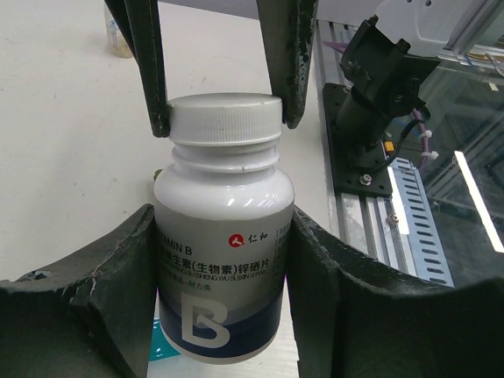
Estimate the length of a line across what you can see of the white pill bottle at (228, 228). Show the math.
Real size ≈ 4.5 cm
Edges: (157, 228), (289, 228)
Size in the image = 289 - 157 = 132 px
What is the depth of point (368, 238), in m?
0.367
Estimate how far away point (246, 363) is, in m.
0.273
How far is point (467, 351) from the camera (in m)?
0.039
